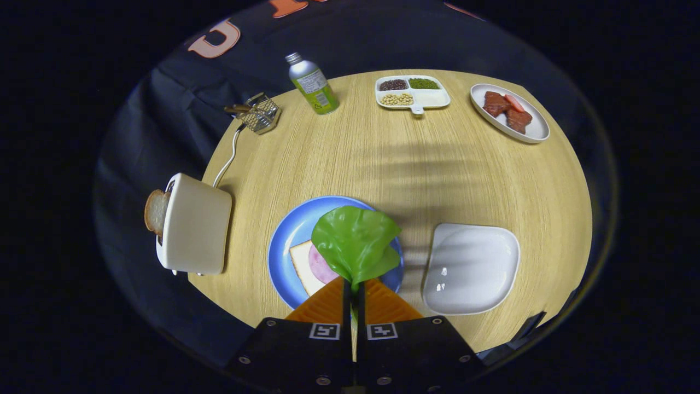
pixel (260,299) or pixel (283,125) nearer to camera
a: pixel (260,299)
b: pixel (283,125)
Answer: a
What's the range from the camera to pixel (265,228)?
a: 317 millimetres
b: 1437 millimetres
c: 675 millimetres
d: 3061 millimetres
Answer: a
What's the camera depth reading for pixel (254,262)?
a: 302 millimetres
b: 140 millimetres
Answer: a
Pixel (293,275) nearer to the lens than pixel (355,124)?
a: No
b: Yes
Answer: b
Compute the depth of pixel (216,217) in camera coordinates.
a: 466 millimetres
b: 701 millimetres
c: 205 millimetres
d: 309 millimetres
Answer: d
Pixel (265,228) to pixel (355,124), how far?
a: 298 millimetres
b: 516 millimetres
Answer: a
